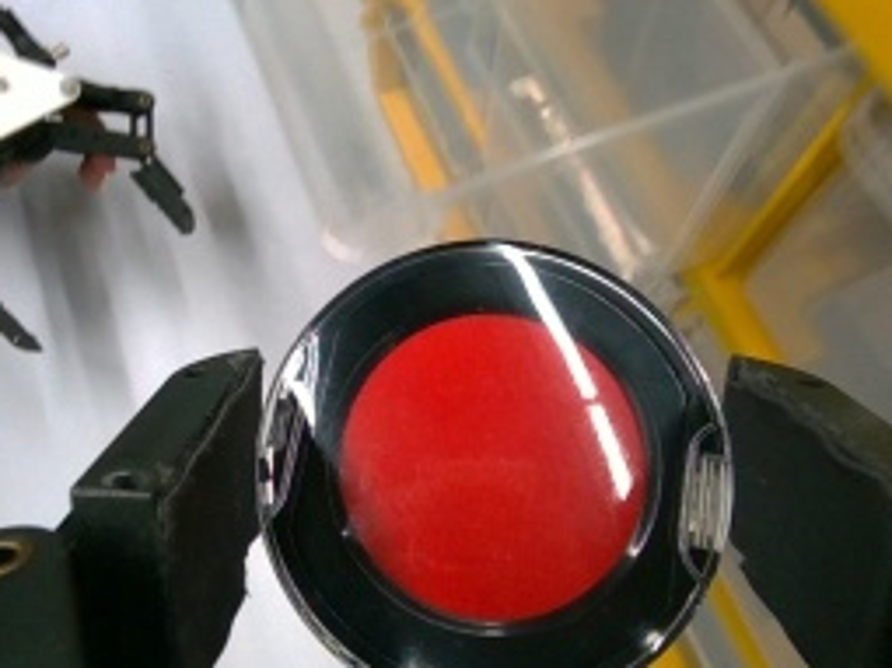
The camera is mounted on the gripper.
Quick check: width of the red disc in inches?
1.3 inches
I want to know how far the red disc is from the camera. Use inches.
3.3 inches
